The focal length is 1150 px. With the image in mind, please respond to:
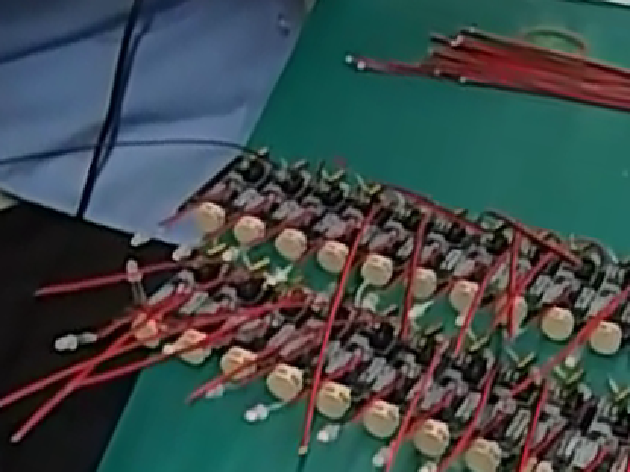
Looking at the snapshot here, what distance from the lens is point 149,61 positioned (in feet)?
2.209

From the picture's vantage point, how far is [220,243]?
392mm

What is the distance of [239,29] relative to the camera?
0.699 meters

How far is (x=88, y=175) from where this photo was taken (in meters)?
0.654

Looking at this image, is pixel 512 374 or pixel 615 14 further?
pixel 615 14

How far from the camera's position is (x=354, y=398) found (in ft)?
1.101

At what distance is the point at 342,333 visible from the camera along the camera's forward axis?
0.358 metres

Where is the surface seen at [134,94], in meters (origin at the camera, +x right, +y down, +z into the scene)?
(-0.100, -0.079, 0.675)

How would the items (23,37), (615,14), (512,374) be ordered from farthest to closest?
1. (23,37)
2. (615,14)
3. (512,374)

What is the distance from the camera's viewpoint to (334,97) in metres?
0.678

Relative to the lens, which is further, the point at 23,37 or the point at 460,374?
the point at 23,37

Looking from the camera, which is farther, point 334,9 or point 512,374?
point 334,9

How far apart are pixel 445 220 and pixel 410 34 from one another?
0.241 m

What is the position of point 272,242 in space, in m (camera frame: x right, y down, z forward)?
(-0.014, 0.002, 0.392)

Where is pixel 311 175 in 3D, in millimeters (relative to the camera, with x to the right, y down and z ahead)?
(-1, -22, 423)

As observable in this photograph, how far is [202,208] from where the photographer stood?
404 millimetres

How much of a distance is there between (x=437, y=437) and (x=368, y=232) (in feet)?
0.327

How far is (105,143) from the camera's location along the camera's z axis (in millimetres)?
654

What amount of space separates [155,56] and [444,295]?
0.352 meters

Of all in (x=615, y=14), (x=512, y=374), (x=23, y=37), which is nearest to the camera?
(x=512, y=374)

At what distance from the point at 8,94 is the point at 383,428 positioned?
0.381 m

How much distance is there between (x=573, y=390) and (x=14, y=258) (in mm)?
412

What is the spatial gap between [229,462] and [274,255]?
91 mm
